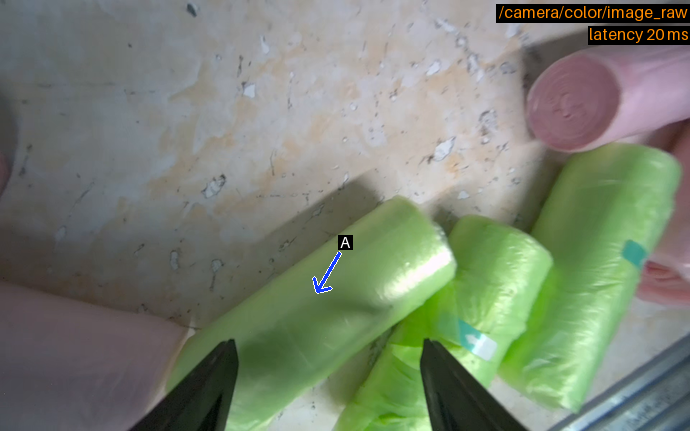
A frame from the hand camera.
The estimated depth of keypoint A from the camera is 10.5 centimeters.
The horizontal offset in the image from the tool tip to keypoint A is 0.7 centimeters left.
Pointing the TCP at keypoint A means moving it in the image up.
